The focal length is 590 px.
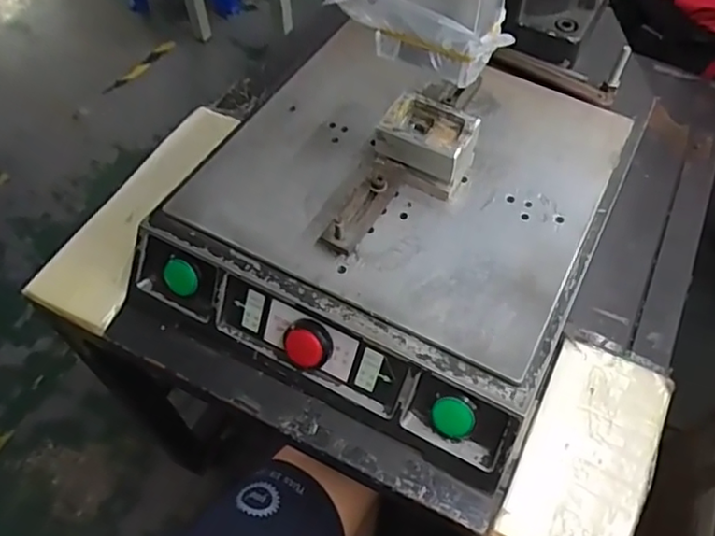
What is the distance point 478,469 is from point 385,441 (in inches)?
3.23

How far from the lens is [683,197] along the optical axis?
0.657 m

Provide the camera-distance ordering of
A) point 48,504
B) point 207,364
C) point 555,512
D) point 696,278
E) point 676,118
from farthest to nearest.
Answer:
point 696,278 > point 48,504 > point 676,118 > point 207,364 > point 555,512

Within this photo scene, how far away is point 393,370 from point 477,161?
0.734ft

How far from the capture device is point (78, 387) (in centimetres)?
124.1

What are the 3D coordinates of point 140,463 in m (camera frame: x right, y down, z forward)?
(-0.399, 0.362, 1.120)

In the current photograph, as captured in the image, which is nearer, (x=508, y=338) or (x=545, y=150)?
(x=508, y=338)

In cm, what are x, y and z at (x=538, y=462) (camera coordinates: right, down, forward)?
(15.6, 16.8, 49.7)

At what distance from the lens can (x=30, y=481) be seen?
1.132 metres

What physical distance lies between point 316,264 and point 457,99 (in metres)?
0.238

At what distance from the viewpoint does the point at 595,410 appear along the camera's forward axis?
1.694ft

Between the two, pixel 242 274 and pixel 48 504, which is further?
pixel 48 504

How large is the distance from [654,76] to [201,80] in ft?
4.219

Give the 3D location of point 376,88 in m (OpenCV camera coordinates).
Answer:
(0.020, -0.190, 0.621)

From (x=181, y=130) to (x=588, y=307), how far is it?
19.14 inches

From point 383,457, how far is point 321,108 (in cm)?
34.7

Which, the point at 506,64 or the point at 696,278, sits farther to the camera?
the point at 696,278

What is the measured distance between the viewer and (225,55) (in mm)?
1732

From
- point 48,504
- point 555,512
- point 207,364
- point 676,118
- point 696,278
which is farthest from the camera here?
point 696,278

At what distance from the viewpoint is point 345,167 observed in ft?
1.875

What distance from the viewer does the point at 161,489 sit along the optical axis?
44.92 inches

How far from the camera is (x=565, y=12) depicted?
65.1 cm

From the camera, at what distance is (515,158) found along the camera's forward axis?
0.580 meters
